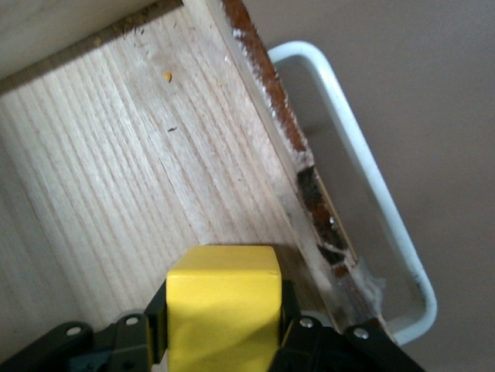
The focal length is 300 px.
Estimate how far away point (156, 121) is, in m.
0.188
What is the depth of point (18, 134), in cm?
19.0
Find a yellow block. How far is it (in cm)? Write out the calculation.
Position in the image: (224, 290)
Edges: (167, 308), (280, 308)
Size in pixels = 280 - 167 = 113 px
Physical size ≈ 4.9 cm
Depth = focal length × physical size / size in pixels = 300 × 4.9 / 113 = 13.0 cm
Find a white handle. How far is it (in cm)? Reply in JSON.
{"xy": [411, 325], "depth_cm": 15.4}
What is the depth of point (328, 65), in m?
0.154
